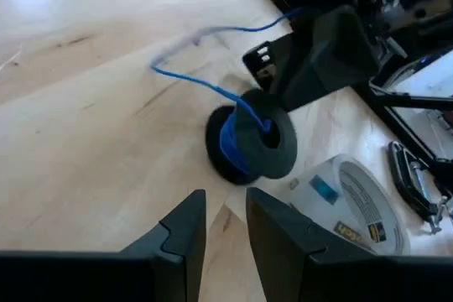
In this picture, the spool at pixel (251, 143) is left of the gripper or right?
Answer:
right
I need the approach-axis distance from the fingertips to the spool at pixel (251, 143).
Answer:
9 cm
